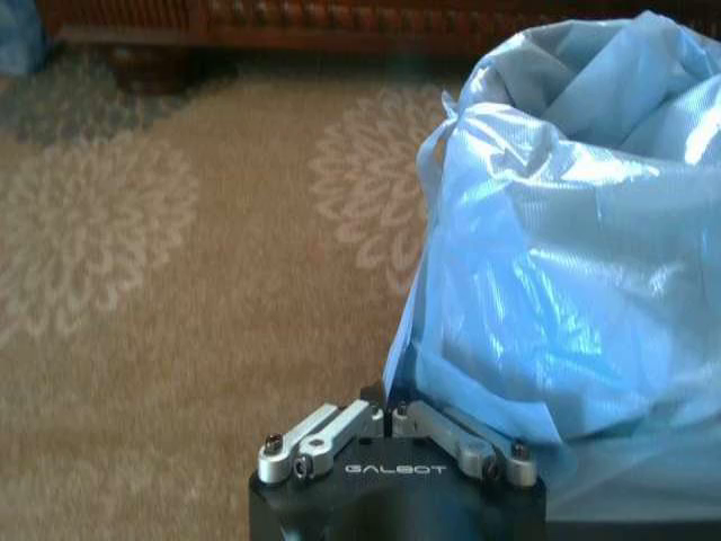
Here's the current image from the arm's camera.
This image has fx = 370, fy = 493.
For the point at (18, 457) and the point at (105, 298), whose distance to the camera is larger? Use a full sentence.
Comparing the point at (18, 457) with the point at (105, 298), the object at greater depth is the point at (105, 298).
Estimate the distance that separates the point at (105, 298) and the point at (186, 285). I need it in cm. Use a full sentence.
As the crow flies, the point at (105, 298) to the point at (186, 285) is 9.3 cm.
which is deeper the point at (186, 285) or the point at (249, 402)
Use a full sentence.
Of the two, the point at (186, 285) and the point at (249, 402), the farther is the point at (186, 285).
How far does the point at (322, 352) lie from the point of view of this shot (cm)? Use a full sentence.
The camera's distance to the point at (322, 352) comes out to 41.4 cm.
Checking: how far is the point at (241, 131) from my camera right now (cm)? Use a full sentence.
In camera coordinates, the point at (241, 131) has a depth of 64.8 cm.
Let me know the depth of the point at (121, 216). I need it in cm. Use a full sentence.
The point at (121, 216) has a depth from the camera of 51.6 cm.
